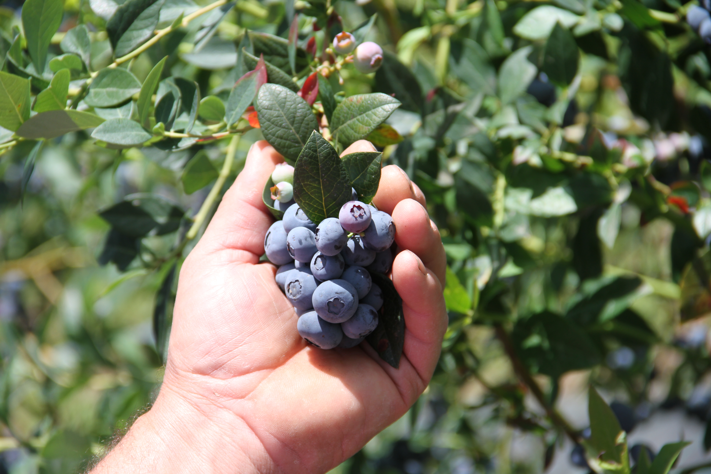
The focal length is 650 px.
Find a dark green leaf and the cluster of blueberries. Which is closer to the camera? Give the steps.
Dark green leaf: at (163, 313), depth ~ 29.6 cm
Cluster of blueberries: at (331, 270), depth ~ 21.4 cm
Compare the depths: 21.4 < 29.6
Closer to the camera: cluster of blueberries
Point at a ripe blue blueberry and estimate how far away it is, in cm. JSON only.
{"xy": [319, 330], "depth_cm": 22.2}
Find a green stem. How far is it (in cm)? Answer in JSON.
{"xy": [215, 189], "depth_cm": 29.9}
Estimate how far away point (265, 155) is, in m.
0.250
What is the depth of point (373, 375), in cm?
24.9
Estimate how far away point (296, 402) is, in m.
0.243
